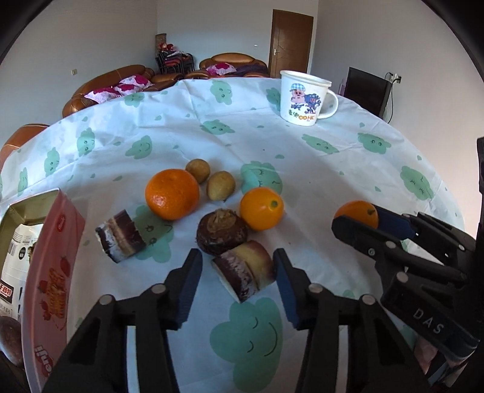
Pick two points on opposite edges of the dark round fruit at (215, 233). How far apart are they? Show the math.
True size ≈ 3.7 cm
Endpoints: (197, 243), (242, 219)
Size in the image = √((242 - 197)² + (243 - 219)²) = 51 px
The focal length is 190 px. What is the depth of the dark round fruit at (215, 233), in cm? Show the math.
Depth = focal length × true size / size in the image = 190 × 3.7 / 51 = 13.8 cm
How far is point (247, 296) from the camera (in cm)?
9.7
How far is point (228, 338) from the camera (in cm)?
9.5
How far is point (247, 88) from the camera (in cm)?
33.5
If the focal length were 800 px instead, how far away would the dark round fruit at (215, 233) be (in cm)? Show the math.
Depth = focal length × true size / size in the image = 800 × 3.7 / 51 = 58.0 cm
